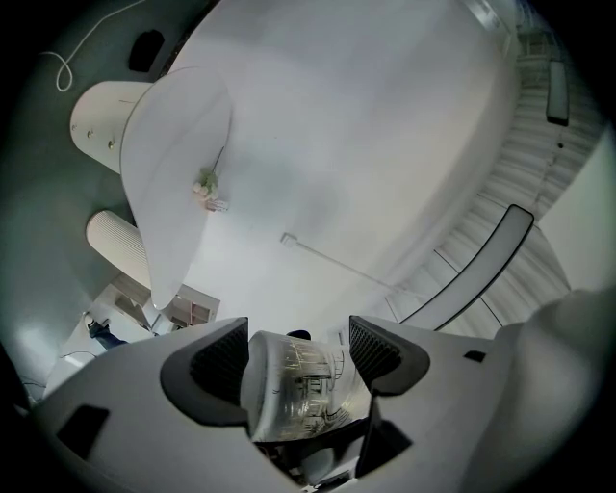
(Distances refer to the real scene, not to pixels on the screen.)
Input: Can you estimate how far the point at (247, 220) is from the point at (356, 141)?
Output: 0.910 meters
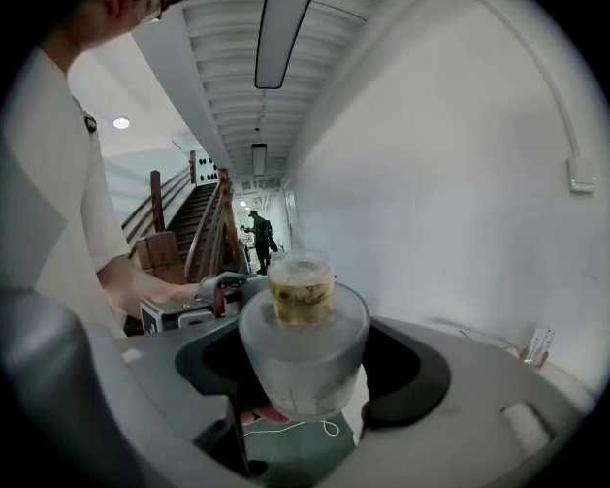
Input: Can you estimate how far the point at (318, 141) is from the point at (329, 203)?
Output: 0.739 meters
